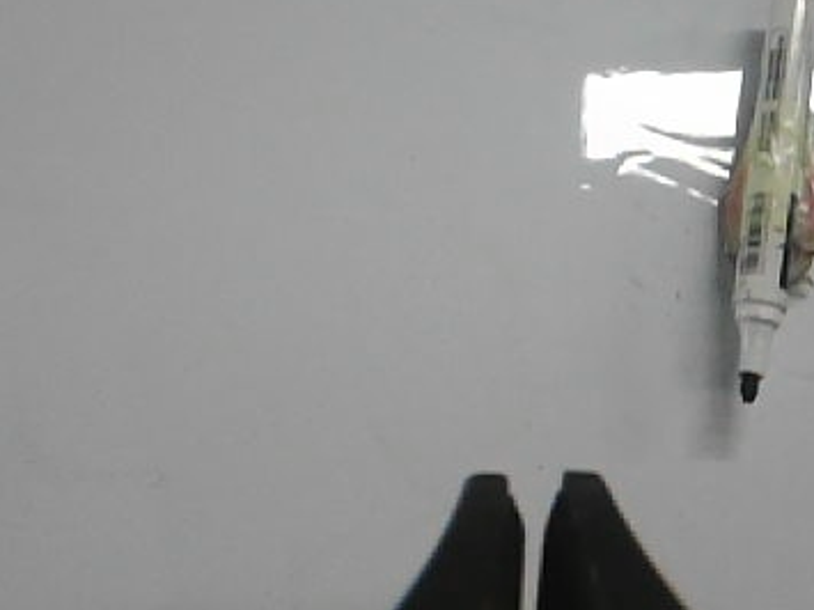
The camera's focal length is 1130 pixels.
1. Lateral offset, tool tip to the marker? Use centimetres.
7.0cm right
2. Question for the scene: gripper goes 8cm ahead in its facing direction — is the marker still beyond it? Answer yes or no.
yes
